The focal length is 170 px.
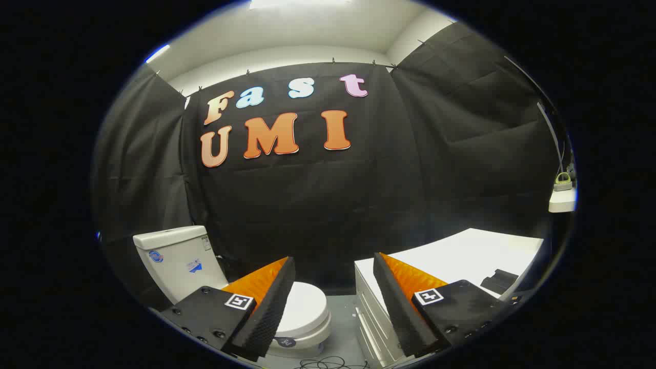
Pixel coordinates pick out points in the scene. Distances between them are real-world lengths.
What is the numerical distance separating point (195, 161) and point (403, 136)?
1.854 metres

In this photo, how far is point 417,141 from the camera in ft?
3.512

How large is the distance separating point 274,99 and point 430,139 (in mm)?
1246

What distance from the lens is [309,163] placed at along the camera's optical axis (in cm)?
112.1

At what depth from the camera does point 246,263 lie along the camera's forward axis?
1.206 m

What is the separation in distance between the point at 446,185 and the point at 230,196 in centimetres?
161.0

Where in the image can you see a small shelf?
[561, 199]

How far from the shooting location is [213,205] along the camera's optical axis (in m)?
1.167

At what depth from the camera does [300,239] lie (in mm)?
1148

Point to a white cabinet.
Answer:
(451,259)

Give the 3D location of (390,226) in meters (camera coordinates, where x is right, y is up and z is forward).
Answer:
(0.429, -0.331, 1.138)

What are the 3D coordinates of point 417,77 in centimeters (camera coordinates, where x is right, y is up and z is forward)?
(68.6, 102.2, 89.2)

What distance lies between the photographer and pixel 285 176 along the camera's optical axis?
3.693ft

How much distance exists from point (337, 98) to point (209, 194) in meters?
1.421

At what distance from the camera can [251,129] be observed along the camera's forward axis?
110.8cm

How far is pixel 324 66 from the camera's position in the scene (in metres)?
1.087
